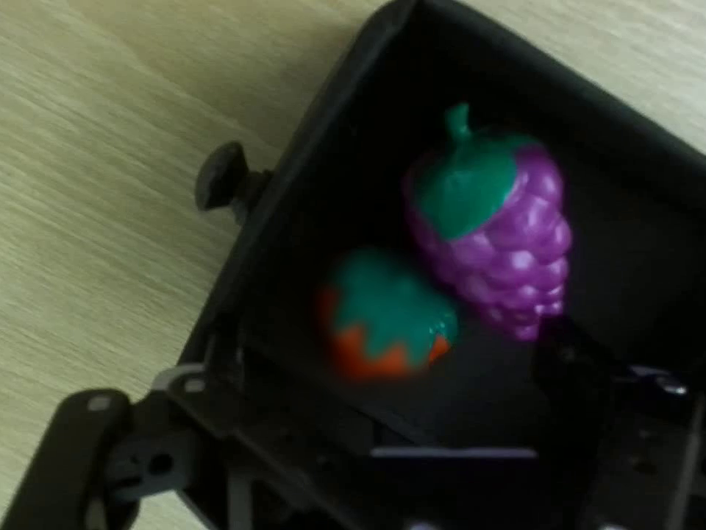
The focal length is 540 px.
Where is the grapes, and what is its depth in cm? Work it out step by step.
Position in the image: (512, 250)
Edge pixels: (453, 290), (546, 150)
Size in pixels = √((546 - 453)² + (290 - 150)²) = 168 px
True size ≈ 4.7 cm
Distance = focal length · true size / size in pixels = 540 · 4.7 / 168 = 15.1 cm
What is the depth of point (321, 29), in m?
0.179
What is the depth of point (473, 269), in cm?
15.2
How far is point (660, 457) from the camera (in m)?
0.087
